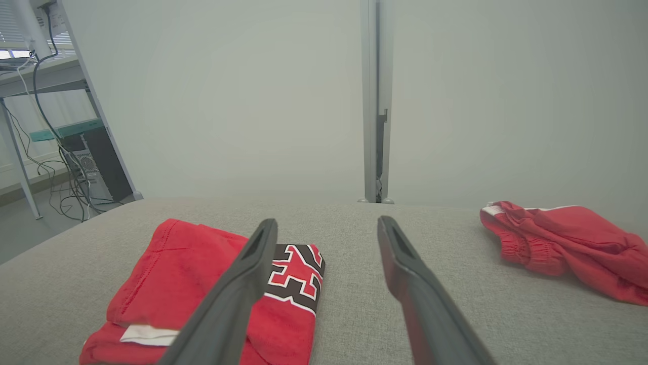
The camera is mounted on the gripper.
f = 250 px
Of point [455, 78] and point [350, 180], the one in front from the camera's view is point [455, 78].
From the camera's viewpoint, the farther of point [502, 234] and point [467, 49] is point [467, 49].
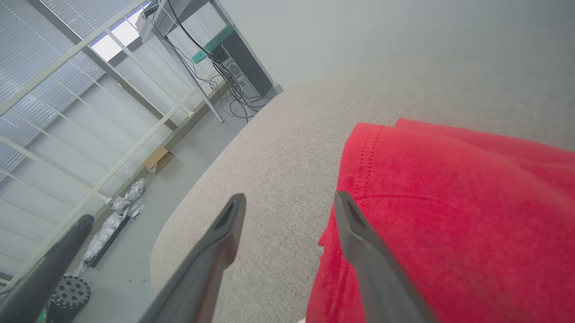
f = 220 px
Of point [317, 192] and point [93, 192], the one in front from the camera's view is point [317, 192].
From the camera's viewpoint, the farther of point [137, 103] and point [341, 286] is point [137, 103].
